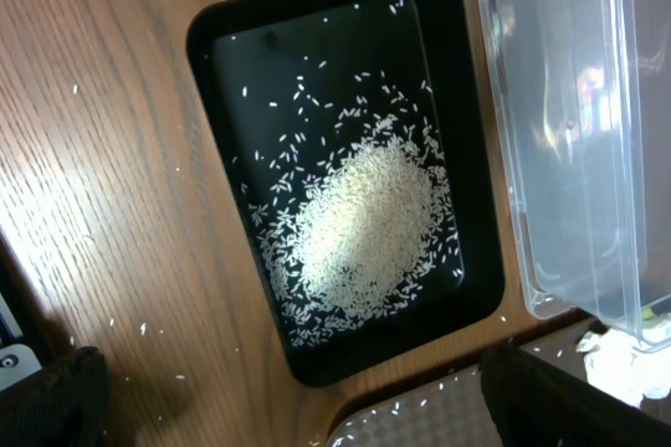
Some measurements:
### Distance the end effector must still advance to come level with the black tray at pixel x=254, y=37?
24 cm

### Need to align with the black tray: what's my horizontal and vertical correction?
left 3 cm and up 7 cm

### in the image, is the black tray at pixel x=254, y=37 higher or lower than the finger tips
higher

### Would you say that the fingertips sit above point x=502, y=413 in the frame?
yes

